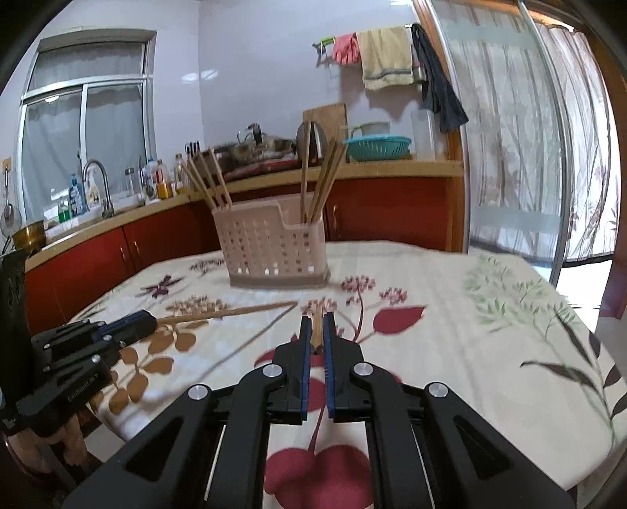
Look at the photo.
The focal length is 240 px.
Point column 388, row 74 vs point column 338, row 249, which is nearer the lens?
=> point column 338, row 249
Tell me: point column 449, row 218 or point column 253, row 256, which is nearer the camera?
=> point column 253, row 256
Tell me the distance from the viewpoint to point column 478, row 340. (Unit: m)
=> 0.214
